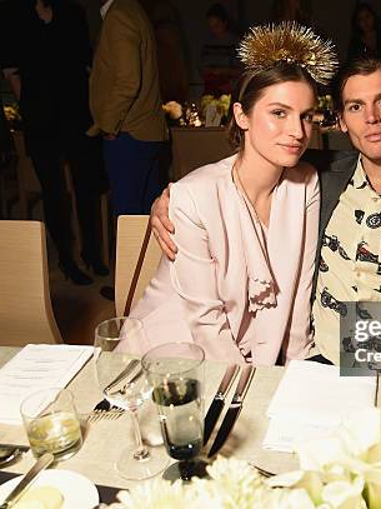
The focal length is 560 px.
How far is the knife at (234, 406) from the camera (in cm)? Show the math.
Edge pixels: (252, 365), (214, 457)
True size across the line of sight ≈ 20.9 cm
Size in pixels = sqrt((252 - 214)^2 + (457 - 365)^2) = 100 px
Distance from the camera = focal length * true size / size in pixels = 560 * 20.9 / 100 = 117.0 cm
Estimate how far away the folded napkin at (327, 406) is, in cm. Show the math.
Edge pixels: (268, 407), (374, 406)
True size across the line of sight ≈ 22.3 cm
Size in pixels = sqrt((374 - 268)^2 + (407 - 406)^2) = 106 px
Distance from the camera = focal length * true size / size in pixels = 560 * 22.3 / 106 = 117.8 cm
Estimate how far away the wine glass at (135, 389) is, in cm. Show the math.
Edge pixels: (110, 318), (146, 478)
True size across the line of sight ≈ 33.2 cm
Size in pixels = sqrt((146 - 110)^2 + (478 - 318)^2) = 164 px
Distance from the camera = focal length * true size / size in pixels = 560 * 33.2 / 164 = 113.4 cm
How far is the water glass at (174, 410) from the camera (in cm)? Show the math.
Edge pixels: (181, 342), (180, 478)
True size across the line of sight ≈ 23.7 cm
Size in pixels = sqrt((181 - 180)^2 + (478 - 342)^2) = 136 px
Distance from the camera = focal length * true size / size in pixels = 560 * 23.7 / 136 = 97.6 cm
